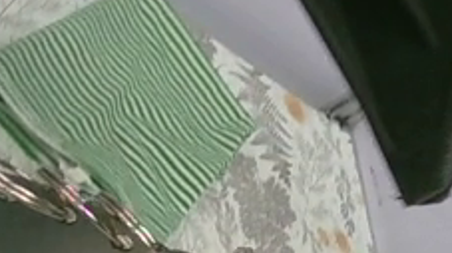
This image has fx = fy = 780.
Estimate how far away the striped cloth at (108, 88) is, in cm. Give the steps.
Actual size ≈ 18.5 cm
Edge pixels: (48, 28), (205, 185)
Size in the image = √((205 − 48)² + (185 − 28)²) = 222 px
Distance = focal length × actual size / size in the image = 780 × 18.5 / 222 = 65.0 cm
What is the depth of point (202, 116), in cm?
74.7
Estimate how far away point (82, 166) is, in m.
0.560
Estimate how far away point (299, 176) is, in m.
0.879
